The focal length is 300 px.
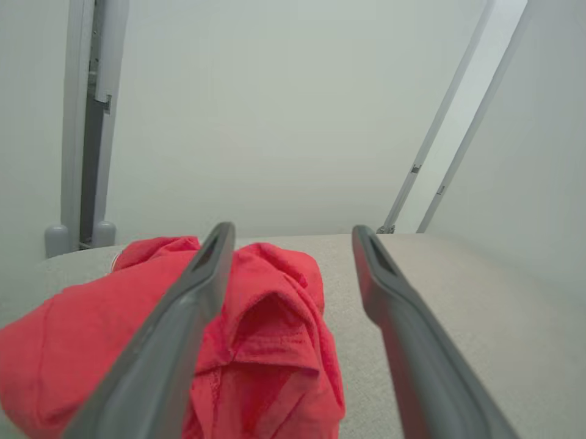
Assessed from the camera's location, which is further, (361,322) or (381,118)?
(381,118)

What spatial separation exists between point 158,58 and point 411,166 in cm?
102.2

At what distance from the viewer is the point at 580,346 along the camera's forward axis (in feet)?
1.489

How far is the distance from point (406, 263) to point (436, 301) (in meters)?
0.102

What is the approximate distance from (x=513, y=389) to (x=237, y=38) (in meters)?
0.714

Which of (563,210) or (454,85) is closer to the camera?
(563,210)

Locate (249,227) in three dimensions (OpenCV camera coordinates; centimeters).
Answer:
(-13.1, 2.3, 88.6)

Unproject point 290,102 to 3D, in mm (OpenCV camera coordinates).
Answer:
(-6, -292, 743)

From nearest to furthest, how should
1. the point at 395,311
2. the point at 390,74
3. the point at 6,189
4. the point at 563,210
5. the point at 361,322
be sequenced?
1. the point at 395,311
2. the point at 361,322
3. the point at 6,189
4. the point at 563,210
5. the point at 390,74

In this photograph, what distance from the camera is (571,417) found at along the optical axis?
1.023ft

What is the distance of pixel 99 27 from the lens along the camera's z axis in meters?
0.463

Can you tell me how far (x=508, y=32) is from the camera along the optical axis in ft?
2.751

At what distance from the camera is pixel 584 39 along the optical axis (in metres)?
0.659

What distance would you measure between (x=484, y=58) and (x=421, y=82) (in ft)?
0.632

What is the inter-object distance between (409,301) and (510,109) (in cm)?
101.1

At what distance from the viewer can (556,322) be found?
50.5cm

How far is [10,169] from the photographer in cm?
48.4

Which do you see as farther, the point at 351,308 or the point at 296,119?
the point at 296,119

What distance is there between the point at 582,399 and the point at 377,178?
34.85 inches

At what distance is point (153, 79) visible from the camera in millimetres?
547

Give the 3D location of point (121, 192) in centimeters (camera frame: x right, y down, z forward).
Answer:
(-36.1, -5.6, 62.4)

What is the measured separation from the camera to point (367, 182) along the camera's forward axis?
1.122 meters

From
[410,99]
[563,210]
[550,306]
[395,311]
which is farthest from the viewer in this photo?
[410,99]
